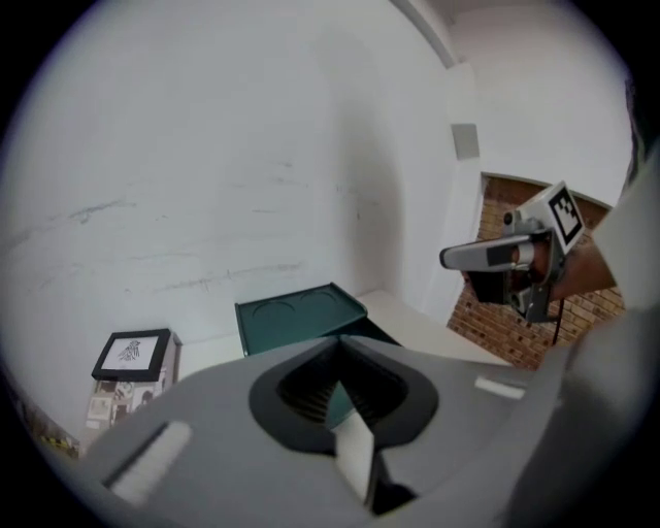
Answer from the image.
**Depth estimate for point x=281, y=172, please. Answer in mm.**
~254 mm

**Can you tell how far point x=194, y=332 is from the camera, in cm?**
~23.3 cm

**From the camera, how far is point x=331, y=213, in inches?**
~13.7 in

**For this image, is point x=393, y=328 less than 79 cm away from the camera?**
yes

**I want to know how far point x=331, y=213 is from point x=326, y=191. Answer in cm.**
~5.3 cm

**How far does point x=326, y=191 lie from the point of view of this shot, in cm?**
~32.1 cm

